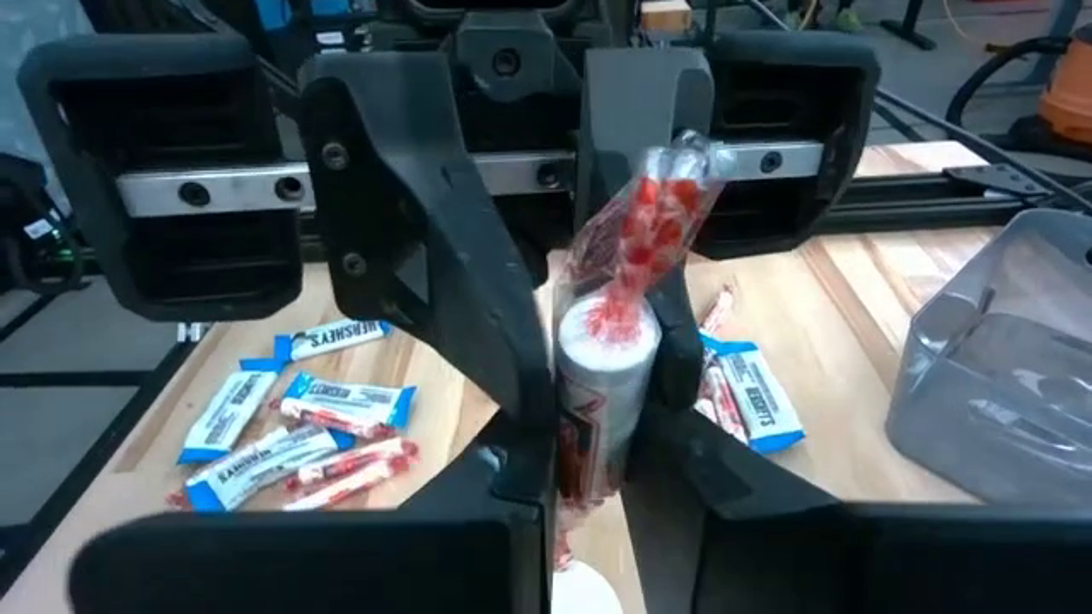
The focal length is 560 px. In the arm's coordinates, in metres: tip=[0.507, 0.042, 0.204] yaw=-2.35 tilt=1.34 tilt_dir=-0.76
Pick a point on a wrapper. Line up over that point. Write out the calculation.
Wrapper: at (635, 239)
Spot straight below the gripper: below the picture
Offset right in the picture ≈ 0.006 m
Offset up in the picture ≈ -0.011 m, after correcting for the viewing angle (in raw pixels, the point is above the landing spot)
Picture right, in the arm's axes = (cos(yaw), sin(yaw)) = (cos(-2.35), sin(-2.35)) = (-0.703, -0.711)
Picture up, in the arm's axes = (-sin(yaw), cos(yaw)) = (0.711, -0.703)
Move = offset right · picture right + offset up · picture up = 0.006 · (-0.703, -0.711) + (-0.011) · (0.711, -0.703) = (-0.012, 0.003) m
Goal = tip + move = (0.507, 0.042) + (-0.012, 0.003) = (0.495, 0.045) m
Length of the move = √((-0.012)² + 0.003²) = 0.012 m
Lined up already (within 0.02 m)? 0.012 < 0.02, so yes
